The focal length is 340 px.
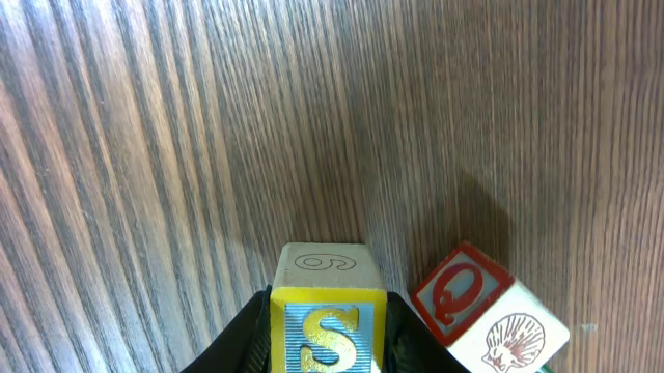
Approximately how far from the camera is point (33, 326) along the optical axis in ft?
0.350

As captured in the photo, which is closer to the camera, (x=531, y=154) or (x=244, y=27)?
(x=244, y=27)

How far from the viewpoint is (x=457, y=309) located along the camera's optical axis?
10.3 cm

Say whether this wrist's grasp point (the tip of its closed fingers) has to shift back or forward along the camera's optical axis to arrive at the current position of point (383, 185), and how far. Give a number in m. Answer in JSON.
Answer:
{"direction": "forward", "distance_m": 0.017}

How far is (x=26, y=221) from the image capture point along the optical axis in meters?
0.099

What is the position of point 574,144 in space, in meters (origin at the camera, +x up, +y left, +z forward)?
(0.015, -0.088, 0.119)

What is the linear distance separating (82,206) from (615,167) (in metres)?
0.183

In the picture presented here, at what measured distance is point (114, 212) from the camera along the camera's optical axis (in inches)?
4.01

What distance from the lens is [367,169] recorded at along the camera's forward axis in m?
0.110

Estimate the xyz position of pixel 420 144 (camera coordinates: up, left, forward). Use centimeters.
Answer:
(1.3, -3.0, 11.1)

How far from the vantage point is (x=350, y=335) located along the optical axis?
85 millimetres

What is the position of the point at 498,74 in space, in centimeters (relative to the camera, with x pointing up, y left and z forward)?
(3.6, -5.5, 10.9)

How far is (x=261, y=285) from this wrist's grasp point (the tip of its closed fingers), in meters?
0.030

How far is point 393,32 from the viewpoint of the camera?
101 mm

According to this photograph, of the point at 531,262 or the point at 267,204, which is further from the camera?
the point at 531,262

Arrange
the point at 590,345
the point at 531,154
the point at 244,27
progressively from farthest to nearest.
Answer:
the point at 590,345
the point at 531,154
the point at 244,27

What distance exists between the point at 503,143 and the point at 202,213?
10.3 cm

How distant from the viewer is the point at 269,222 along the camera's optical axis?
109 mm

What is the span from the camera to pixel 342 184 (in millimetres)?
110

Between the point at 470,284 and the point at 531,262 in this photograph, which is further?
the point at 531,262

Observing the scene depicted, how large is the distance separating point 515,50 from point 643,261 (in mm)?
106

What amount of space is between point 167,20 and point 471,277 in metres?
0.118

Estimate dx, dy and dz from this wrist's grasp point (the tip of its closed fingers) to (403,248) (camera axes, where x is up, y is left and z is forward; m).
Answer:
(0.013, -0.026, 0.024)

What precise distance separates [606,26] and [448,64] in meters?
0.056

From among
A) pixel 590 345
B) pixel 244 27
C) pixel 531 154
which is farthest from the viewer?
pixel 590 345

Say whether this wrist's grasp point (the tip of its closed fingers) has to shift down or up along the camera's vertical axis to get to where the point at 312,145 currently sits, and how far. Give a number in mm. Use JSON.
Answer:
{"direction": "up", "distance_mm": 47}

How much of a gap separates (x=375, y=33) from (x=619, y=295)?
0.147 m
